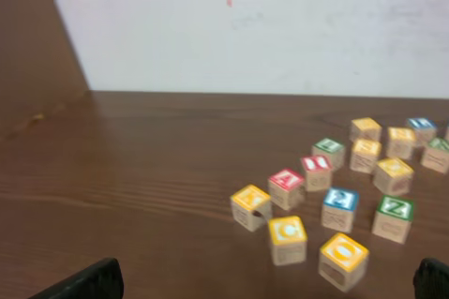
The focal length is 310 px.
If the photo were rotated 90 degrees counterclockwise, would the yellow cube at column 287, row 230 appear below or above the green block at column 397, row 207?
Below
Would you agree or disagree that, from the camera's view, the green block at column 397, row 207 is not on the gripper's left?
Agree
